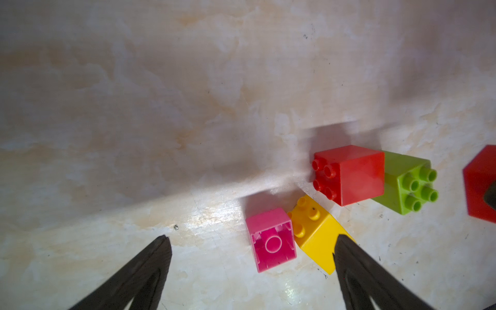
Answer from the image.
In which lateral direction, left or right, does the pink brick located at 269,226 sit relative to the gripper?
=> Right.
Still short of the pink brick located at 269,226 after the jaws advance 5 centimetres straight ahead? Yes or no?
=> No.
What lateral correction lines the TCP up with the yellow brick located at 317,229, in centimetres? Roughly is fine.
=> Right by 5 centimetres.
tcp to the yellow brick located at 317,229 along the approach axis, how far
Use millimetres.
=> 25 millimetres.
